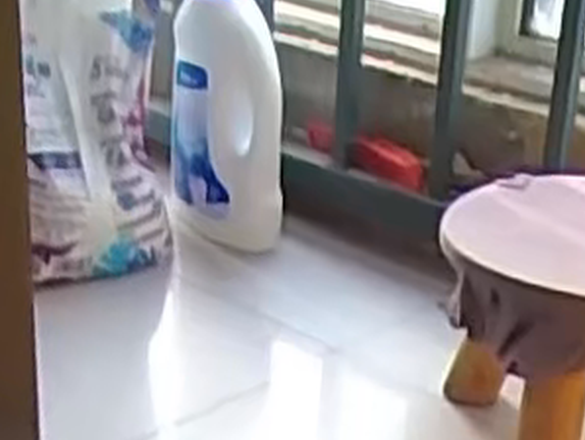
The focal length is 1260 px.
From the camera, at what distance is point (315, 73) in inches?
56.97

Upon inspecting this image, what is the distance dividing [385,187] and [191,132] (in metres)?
0.219

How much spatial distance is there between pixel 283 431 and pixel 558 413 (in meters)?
0.330

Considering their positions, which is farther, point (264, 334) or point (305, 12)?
point (305, 12)

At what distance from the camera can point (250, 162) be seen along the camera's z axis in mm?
1304

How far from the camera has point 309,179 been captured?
4.470 feet

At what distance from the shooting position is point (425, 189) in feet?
4.227

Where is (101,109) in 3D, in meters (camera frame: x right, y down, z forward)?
(-0.189, -0.109, 1.246)

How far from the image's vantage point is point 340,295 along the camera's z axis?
1.224m

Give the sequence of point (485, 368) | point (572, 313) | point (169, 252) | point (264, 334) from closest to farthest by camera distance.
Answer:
point (572, 313)
point (485, 368)
point (264, 334)
point (169, 252)

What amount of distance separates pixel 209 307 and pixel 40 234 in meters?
0.187

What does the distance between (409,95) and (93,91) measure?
317 mm

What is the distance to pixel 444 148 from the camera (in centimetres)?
127.9

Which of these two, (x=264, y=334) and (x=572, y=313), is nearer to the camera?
(x=572, y=313)

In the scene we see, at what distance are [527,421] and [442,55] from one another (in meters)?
0.476

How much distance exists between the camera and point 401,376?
3.645 feet

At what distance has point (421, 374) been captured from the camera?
3.621 feet

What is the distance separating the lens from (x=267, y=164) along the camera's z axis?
4.370 ft

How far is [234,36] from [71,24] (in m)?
0.162

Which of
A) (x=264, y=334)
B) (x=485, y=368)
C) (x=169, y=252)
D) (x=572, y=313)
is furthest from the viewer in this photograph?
(x=169, y=252)

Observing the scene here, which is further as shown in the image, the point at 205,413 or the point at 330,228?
the point at 330,228

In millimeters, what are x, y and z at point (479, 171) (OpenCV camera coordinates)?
(188, -48, 1266)

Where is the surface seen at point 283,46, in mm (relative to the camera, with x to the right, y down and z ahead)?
(-10, -198, 1452)
